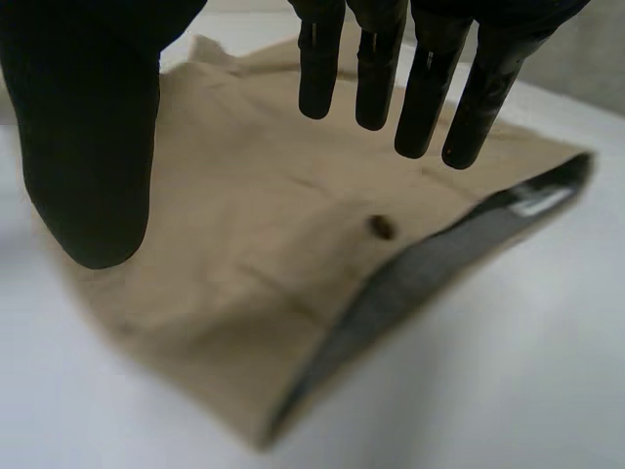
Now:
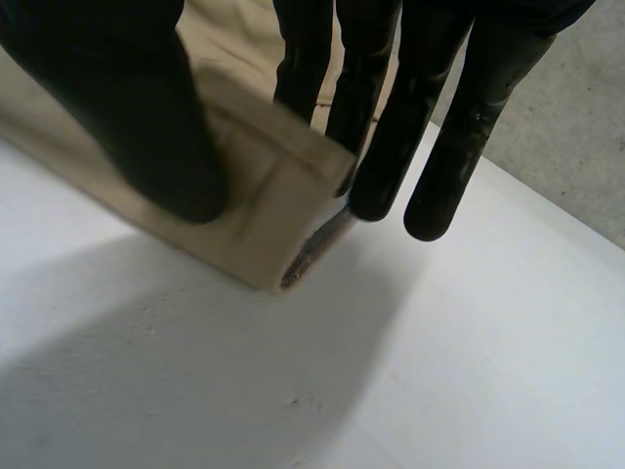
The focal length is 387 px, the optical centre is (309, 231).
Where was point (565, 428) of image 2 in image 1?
out of view
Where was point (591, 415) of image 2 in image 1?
out of view
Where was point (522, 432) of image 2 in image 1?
out of view
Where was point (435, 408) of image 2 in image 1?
out of view
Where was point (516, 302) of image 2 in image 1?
out of view
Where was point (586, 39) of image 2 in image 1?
out of view
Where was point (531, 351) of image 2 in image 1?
out of view
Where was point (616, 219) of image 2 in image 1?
out of view
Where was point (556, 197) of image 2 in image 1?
out of view
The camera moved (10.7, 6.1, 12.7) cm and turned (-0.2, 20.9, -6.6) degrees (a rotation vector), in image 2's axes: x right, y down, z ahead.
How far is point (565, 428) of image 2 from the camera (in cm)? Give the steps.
Same point in image 1: out of view, so can't triangulate
Estimated depth ≈ 15.2 cm
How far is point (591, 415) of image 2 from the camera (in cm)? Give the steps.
Same point in image 1: out of view, so can't triangulate
Estimated depth ≈ 16.7 cm
